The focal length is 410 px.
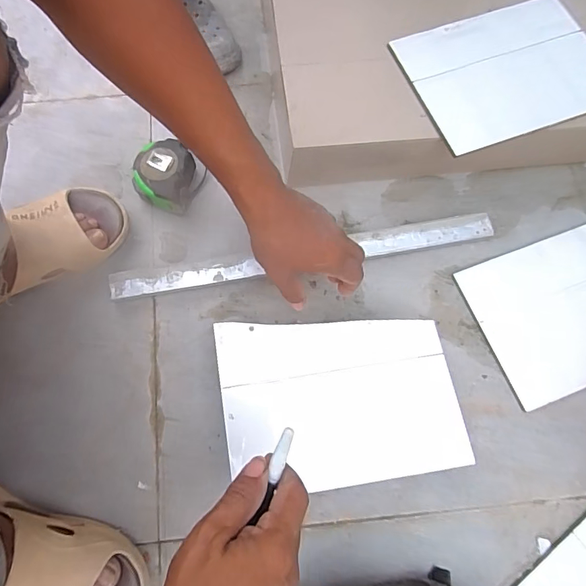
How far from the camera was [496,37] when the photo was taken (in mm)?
526

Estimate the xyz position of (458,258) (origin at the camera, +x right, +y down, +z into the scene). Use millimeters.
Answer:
(217, -48, 566)

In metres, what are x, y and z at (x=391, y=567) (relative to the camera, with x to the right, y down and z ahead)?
(0.103, 0.292, 0.480)

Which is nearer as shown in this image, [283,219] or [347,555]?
[283,219]

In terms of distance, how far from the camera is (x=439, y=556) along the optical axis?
0.489 m

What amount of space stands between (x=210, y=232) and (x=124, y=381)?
0.218m

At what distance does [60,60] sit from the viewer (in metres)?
0.589

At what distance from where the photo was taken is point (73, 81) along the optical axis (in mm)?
580

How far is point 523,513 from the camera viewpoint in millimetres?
506

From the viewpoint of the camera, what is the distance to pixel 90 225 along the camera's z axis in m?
0.499

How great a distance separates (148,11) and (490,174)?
1.692 ft

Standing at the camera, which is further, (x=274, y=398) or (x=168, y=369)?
(x=168, y=369)

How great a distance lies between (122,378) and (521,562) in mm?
489

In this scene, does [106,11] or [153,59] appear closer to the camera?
[106,11]

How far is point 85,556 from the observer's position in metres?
0.410

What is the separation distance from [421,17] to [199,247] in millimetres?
418

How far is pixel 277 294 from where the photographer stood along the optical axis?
0.538 m

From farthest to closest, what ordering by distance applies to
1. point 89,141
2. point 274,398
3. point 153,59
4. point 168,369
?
point 89,141 → point 168,369 → point 274,398 → point 153,59

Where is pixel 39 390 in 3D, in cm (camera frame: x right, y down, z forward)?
(-31.1, 11.8, 48.9)

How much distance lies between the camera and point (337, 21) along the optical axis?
0.522 meters

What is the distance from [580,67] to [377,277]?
364 mm

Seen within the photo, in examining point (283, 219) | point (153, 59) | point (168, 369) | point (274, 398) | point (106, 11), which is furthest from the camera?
point (168, 369)

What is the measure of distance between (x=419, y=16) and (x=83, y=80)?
492mm
